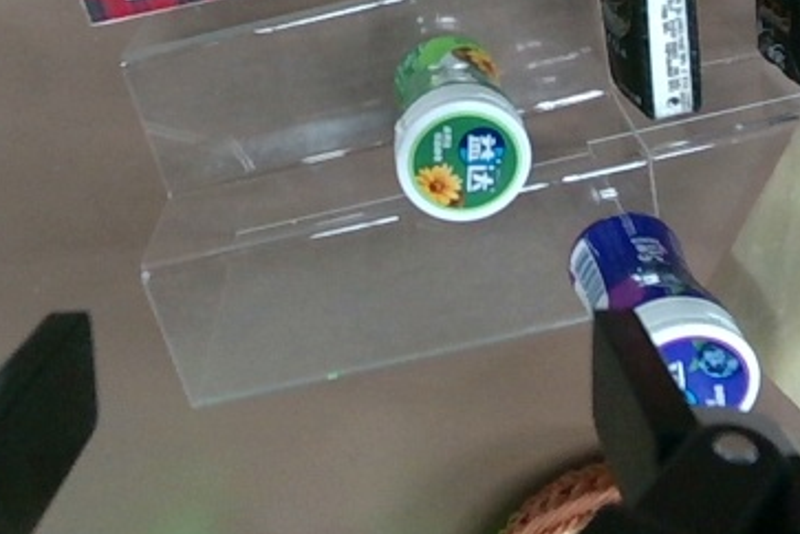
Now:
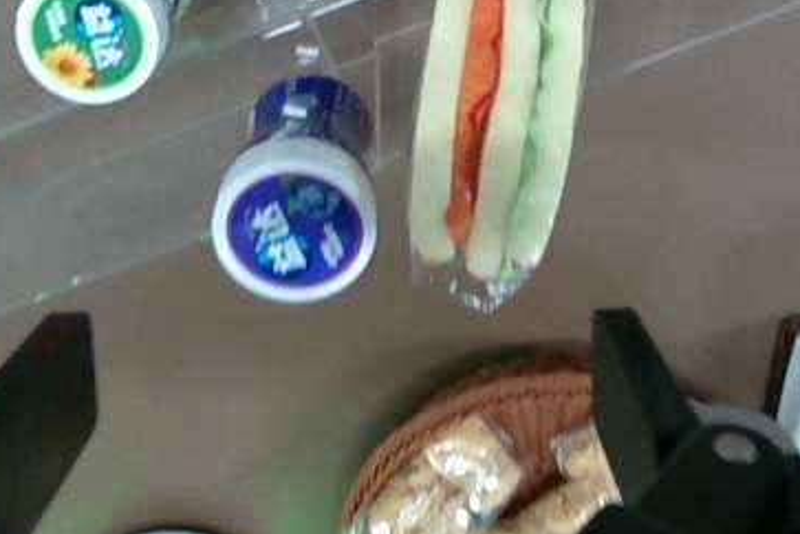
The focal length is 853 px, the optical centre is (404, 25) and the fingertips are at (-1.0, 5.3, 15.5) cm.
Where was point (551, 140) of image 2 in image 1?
out of view
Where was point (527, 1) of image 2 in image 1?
out of view
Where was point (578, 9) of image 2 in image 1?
out of view
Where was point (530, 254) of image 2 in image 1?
out of view
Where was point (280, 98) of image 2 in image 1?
[624, 237]
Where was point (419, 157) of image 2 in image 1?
out of view
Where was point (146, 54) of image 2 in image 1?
[514, 183]
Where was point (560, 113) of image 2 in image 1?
out of view
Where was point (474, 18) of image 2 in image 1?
out of view
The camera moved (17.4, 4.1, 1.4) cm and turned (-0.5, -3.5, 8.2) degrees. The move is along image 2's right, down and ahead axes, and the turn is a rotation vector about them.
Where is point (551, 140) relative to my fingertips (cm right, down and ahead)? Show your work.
In image 1: out of view, so can't triangulate
Depth ~ 27.8 cm
Right of the camera = (x - centre x) * depth / focal length = (551 - 404) * 27.8 / 853 = 4.8 cm
Down from the camera = (y - centre y) * depth / focal length = (140 - 25) * 27.8 / 853 = 3.7 cm
Offset = (right, down, depth) - fingertips = (4.8, 3.7, 27.8) - (-1.0, 5.3, 15.5) = (5.8, -1.6, 12.3) cm
If I closed now, would that point be between the fingertips? no
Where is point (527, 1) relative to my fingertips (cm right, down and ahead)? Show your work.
In image 1: out of view, so can't triangulate
Depth ~ 29.3 cm
Right of the camera = (x - centre x) * depth / focal length = (527 - 404) * 29.3 / 853 = 4.2 cm
Down from the camera = (y - centre y) * depth / focal length = (1 - 25) * 29.3 / 853 = -0.8 cm
Offset = (right, down, depth) - fingertips = (4.2, -0.8, 29.3) - (-1.0, 5.3, 15.5) = (5.2, -6.1, 13.8) cm
If I closed now, would that point be between the fingertips? no
